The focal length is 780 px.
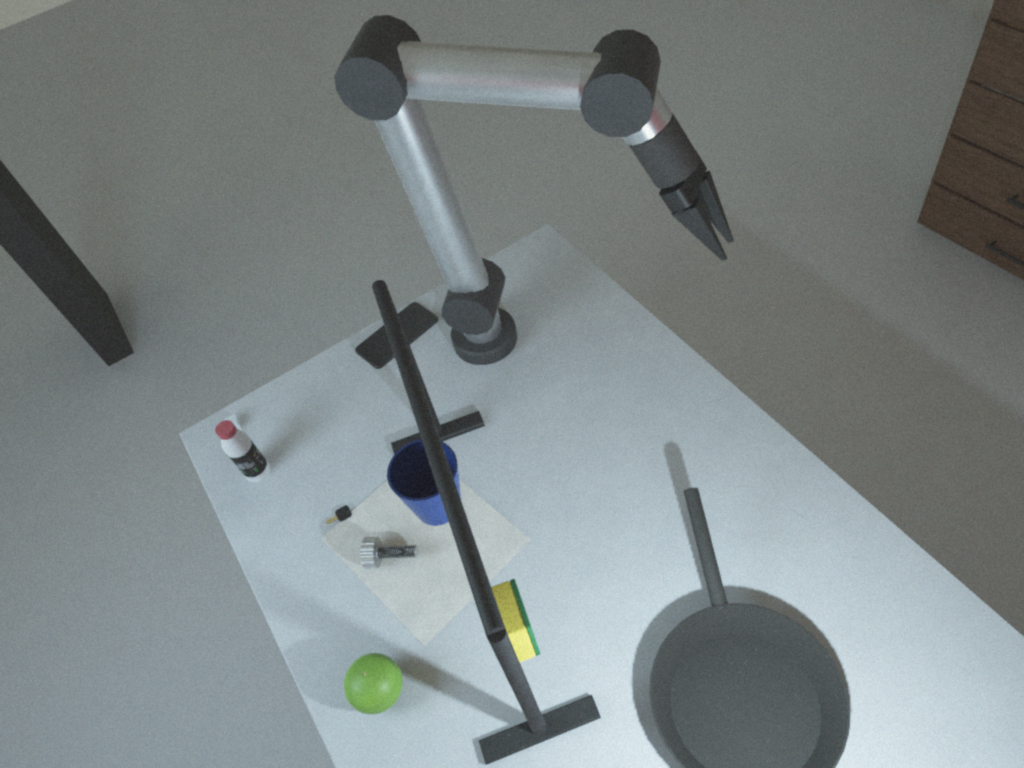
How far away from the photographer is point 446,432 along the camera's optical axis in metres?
1.318

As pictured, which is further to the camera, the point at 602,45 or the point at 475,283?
the point at 475,283

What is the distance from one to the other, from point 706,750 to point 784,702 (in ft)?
0.389

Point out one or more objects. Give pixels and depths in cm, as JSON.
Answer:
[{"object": "bolt", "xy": [378, 552], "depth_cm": 117.7}, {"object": "sponge", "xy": [516, 619], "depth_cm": 79.9}]

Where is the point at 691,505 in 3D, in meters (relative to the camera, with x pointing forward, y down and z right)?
(1.110, 0.173, 0.255)

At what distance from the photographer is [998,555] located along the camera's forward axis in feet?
5.826

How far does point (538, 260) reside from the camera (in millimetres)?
1554

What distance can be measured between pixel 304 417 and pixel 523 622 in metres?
0.735

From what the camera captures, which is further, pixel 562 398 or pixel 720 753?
pixel 562 398

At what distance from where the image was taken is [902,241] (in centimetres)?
239.0

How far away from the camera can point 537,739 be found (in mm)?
1005

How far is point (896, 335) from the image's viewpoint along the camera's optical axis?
2183 mm

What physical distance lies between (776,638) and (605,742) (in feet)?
0.867

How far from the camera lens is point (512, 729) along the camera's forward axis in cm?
101.7

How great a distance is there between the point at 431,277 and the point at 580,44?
56.27 inches

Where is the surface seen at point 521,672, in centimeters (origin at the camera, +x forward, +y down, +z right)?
(81.8, 30.3, 1.0)

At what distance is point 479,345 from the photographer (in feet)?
4.575

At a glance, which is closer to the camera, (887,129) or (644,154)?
(644,154)
